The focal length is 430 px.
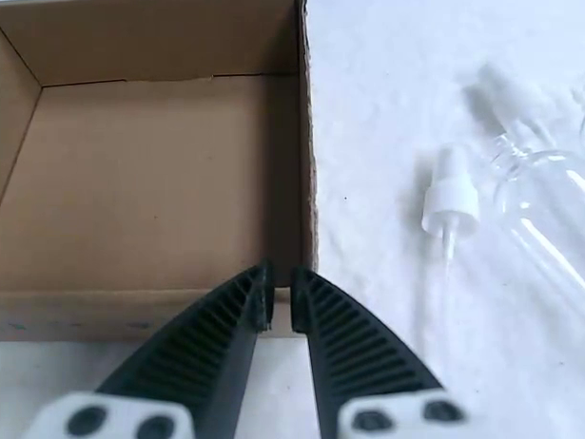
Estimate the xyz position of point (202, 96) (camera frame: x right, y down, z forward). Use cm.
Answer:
(-5.5, -7.4, 26.0)

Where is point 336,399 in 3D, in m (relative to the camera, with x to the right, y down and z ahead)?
(0.009, 0.035, 0.084)

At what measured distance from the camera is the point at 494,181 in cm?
21.4

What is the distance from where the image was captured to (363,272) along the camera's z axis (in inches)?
7.93

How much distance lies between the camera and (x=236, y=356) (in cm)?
10.5

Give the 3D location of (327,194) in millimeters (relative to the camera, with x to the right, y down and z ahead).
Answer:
(18, -13, 223)

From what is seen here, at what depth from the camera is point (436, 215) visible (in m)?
0.20

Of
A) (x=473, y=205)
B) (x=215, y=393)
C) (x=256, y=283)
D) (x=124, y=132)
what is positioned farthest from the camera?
(x=124, y=132)

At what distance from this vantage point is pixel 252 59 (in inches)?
9.86

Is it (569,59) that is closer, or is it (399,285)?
(399,285)

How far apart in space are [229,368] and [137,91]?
0.22m

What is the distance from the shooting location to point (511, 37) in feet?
0.90

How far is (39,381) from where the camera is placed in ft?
0.61

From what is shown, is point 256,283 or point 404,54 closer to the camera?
point 256,283

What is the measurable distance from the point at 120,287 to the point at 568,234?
8.39 inches

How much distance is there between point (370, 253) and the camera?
206 millimetres

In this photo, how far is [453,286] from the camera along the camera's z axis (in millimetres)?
193

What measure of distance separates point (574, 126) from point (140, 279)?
9.16 inches

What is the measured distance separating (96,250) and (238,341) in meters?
0.14

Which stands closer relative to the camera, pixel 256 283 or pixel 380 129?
pixel 256 283

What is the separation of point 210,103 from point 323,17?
0.334ft

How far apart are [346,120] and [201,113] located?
0.09 metres

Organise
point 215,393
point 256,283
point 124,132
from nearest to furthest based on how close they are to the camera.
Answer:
1. point 215,393
2. point 256,283
3. point 124,132
